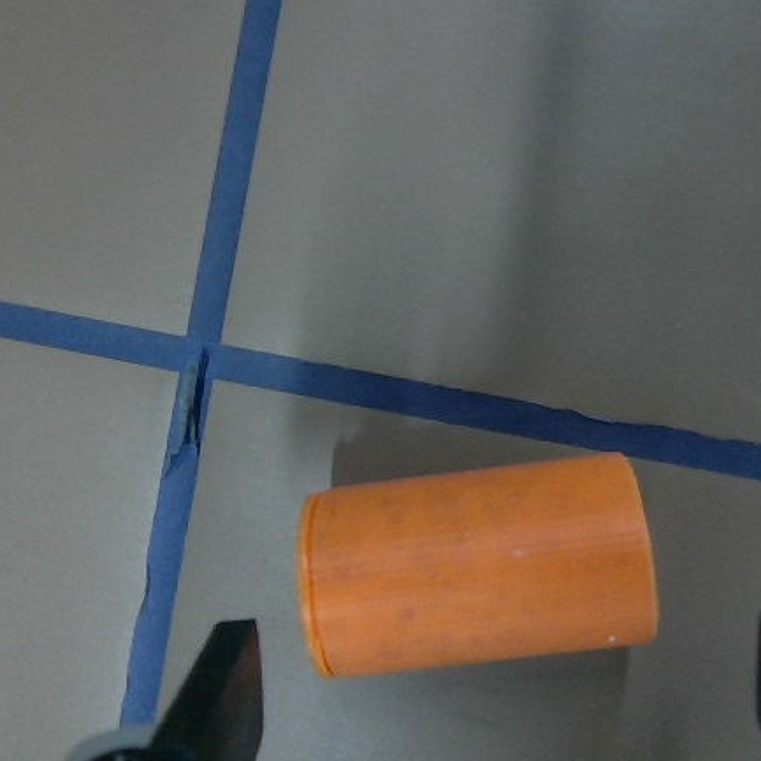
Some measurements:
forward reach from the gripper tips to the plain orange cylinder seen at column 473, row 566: 0.02 m.
